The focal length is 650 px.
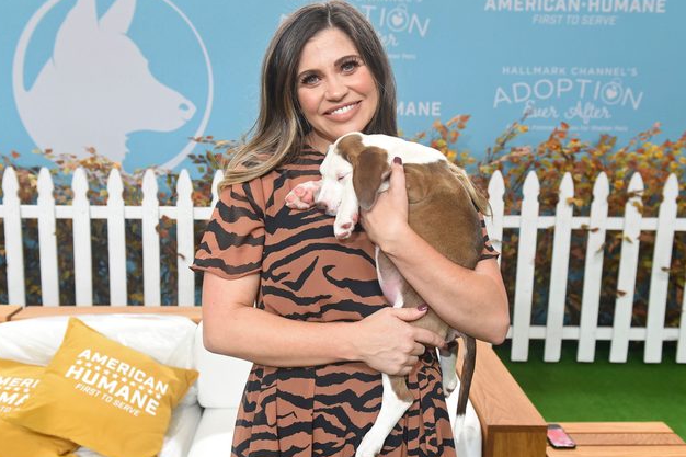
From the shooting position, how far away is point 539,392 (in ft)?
13.1

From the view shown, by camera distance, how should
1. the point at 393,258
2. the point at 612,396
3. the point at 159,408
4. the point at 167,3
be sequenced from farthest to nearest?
1. the point at 167,3
2. the point at 612,396
3. the point at 159,408
4. the point at 393,258

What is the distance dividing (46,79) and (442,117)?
291 centimetres

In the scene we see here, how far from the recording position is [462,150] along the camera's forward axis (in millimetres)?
4831

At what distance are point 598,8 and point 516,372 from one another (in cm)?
268

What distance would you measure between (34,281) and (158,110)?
155 cm

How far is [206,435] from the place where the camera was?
2566 millimetres

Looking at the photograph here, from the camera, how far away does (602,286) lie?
4737 millimetres

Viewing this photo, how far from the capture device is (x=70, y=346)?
98.7 inches

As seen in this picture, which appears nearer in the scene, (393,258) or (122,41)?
(393,258)

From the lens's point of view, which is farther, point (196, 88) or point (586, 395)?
point (196, 88)

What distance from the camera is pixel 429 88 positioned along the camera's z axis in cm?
483

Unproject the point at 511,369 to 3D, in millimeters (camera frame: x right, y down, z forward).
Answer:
(1121, 943, 4346)

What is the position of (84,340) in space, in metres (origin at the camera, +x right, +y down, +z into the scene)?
(-1.01, 0.44, 2.54)

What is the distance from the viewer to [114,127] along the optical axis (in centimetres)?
477

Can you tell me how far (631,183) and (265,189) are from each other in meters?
3.52

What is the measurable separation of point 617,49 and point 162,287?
12.5 ft

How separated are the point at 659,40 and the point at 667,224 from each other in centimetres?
147

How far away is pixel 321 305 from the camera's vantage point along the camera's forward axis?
4.43 ft

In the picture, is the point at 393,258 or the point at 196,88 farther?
the point at 196,88

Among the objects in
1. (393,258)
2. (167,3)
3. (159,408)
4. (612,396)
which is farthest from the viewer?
(167,3)

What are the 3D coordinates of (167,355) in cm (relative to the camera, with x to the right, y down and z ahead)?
(-74, 54, 273)

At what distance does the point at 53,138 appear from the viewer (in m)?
4.75
